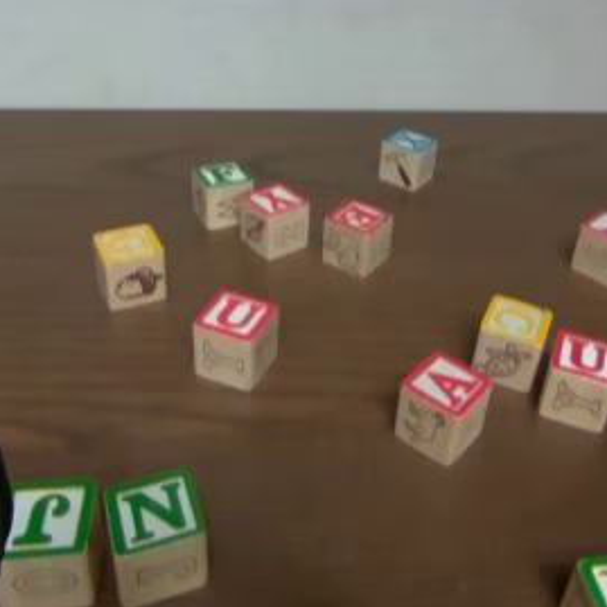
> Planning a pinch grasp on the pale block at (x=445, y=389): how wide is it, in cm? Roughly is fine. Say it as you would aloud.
four centimetres
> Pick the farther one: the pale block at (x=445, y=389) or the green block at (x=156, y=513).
the pale block
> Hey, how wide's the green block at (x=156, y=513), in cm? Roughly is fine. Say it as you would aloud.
three centimetres
